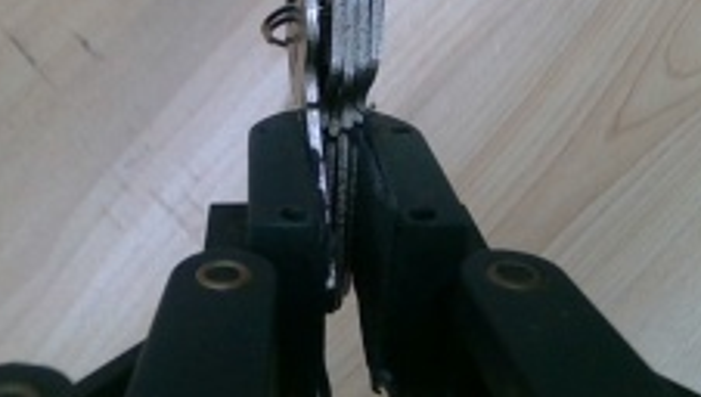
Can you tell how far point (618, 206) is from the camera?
Around 10.0 inches.
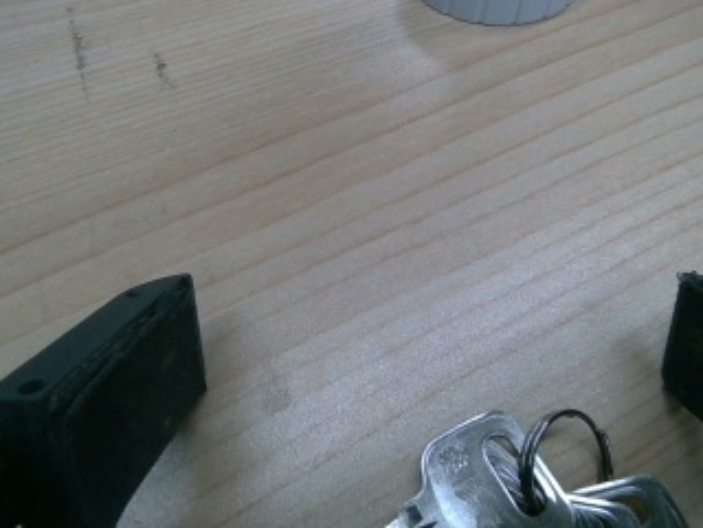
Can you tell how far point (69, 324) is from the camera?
Around 4.1 inches.
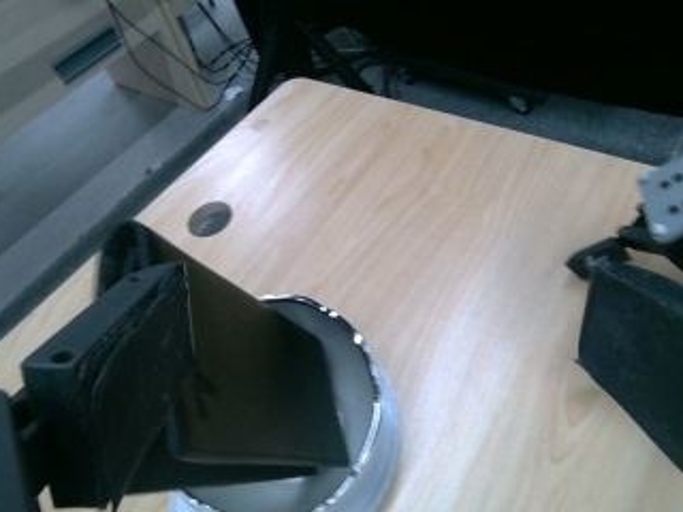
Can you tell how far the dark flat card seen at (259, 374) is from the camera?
Around 8.4 inches.
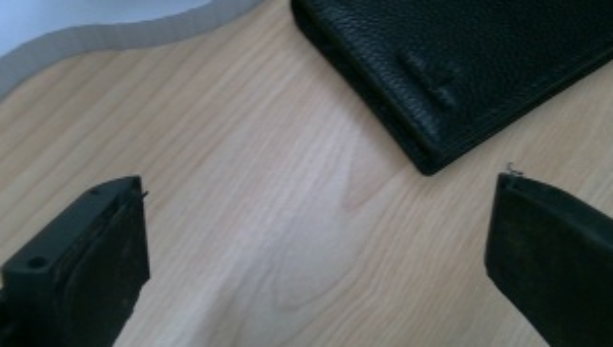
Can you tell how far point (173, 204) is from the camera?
Around 6.3 inches.
